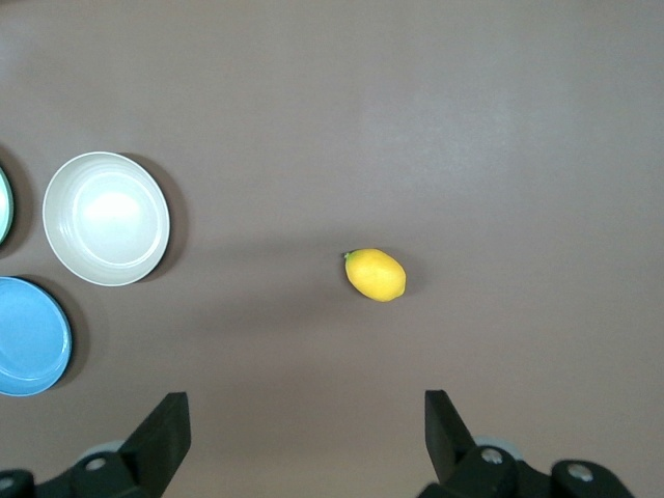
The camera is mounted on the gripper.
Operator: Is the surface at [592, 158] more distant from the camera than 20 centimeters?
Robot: Yes
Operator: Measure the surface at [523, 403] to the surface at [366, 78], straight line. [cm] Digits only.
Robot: 51.3
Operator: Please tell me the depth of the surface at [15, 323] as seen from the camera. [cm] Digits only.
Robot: 63.6
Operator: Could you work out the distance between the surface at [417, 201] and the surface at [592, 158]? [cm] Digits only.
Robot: 23.5
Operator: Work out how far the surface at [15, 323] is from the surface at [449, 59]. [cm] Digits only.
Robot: 76.8
